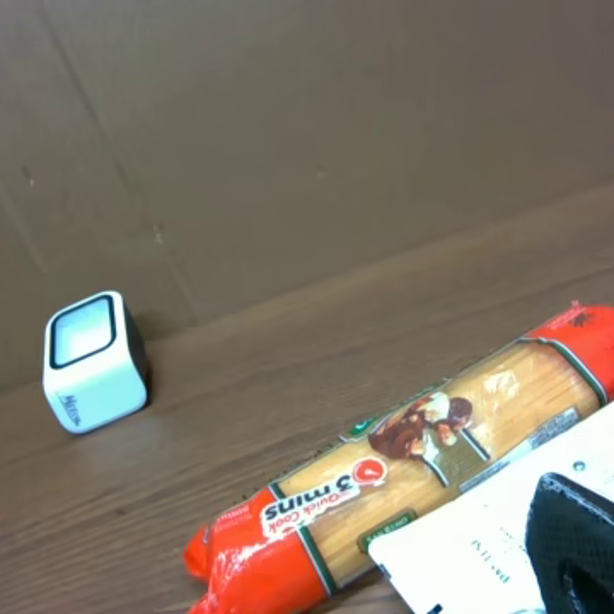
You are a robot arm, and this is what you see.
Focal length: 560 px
Prompt: Robot, is the pasta packet at <280, 551> under 9 cm from your finger tips? Format: JSON
Response: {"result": false}

